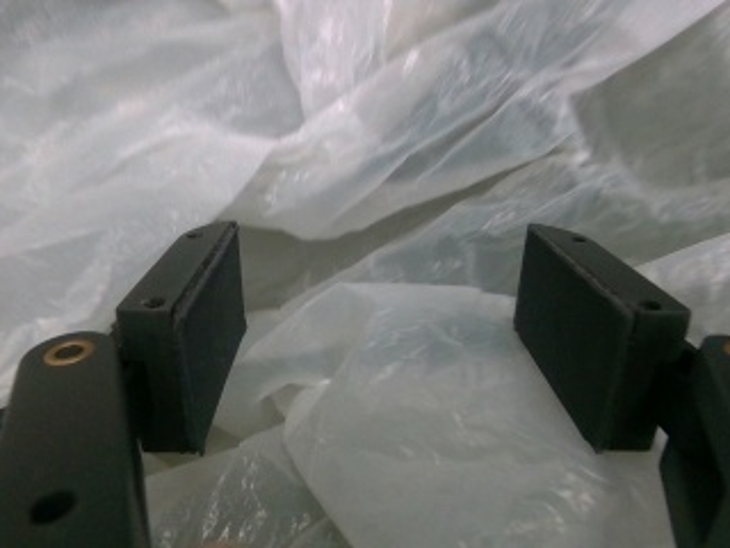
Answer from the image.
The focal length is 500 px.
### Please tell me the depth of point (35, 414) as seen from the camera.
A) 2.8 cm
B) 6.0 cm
B)

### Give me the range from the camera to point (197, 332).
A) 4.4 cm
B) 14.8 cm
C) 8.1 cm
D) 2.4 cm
C)

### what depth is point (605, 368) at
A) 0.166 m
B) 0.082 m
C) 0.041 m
B)

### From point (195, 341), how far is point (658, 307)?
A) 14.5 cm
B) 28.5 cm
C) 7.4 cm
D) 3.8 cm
C)

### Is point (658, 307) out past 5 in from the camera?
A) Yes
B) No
B)

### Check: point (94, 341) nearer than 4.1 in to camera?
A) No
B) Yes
B)

